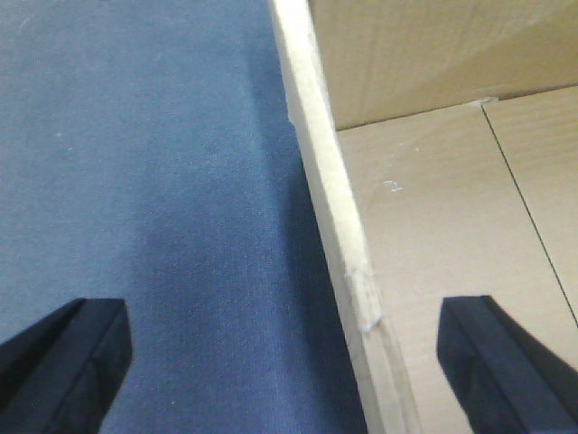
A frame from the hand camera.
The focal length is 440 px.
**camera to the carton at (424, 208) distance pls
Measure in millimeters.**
326 millimetres

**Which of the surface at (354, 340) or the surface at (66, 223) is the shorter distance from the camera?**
the surface at (354, 340)

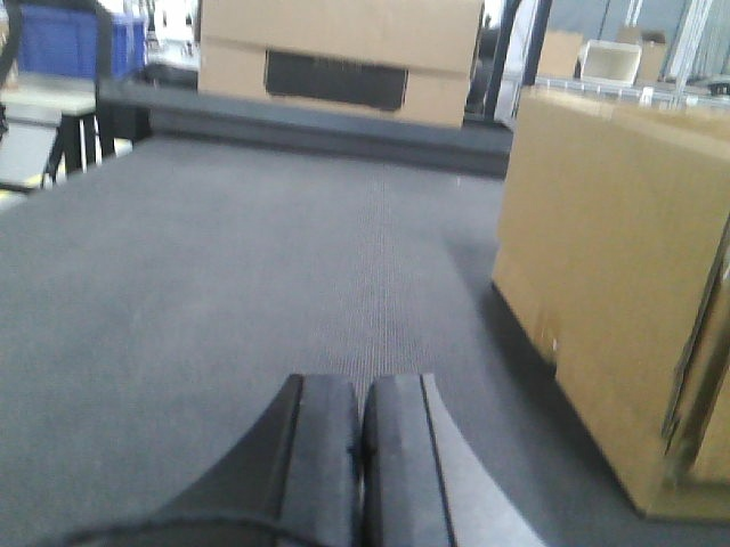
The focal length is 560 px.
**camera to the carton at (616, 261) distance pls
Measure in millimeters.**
325 millimetres

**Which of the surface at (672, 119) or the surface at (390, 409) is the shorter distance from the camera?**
the surface at (390, 409)

